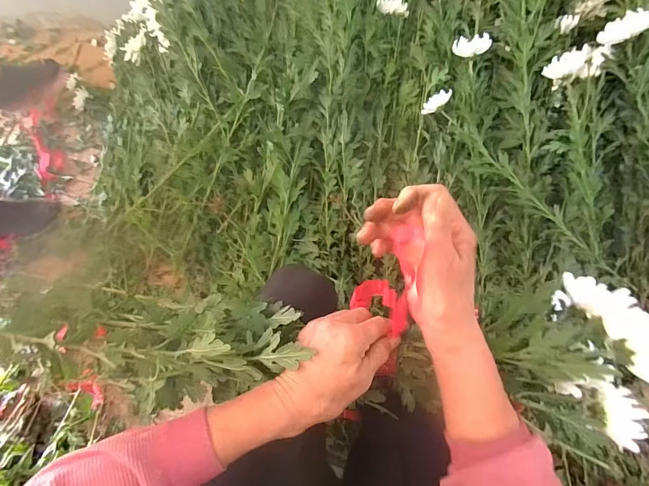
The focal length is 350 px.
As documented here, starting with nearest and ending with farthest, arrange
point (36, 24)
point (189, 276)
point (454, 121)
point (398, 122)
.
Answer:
point (454, 121)
point (398, 122)
point (189, 276)
point (36, 24)

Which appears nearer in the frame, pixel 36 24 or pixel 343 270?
pixel 343 270

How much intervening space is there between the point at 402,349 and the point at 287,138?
0.524 meters

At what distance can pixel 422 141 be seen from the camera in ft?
2.316

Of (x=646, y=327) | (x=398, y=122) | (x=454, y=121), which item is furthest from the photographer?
(x=398, y=122)

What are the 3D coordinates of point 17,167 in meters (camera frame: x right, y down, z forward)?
(-0.884, -0.217, 1.016)

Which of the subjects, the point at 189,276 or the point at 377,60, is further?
the point at 189,276

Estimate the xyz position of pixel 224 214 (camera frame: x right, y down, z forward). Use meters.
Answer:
(-0.218, -0.061, 0.764)

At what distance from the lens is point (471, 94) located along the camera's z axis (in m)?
0.639

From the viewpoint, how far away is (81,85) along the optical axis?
1139 millimetres

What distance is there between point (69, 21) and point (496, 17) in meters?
1.458

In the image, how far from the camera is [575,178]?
0.630 meters

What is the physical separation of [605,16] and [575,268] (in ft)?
1.457

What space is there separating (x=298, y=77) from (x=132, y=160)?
0.459 metres

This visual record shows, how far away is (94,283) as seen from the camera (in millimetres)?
868

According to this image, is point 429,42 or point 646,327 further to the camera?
point 429,42

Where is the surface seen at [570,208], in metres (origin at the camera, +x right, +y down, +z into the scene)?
(0.476, -0.067, 0.673)

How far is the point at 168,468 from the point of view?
0.261 meters

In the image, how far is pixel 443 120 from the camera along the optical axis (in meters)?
0.671

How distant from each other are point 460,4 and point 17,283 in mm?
1197

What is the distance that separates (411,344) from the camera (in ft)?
1.124

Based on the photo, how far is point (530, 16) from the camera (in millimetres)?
594

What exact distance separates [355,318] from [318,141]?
0.485 m
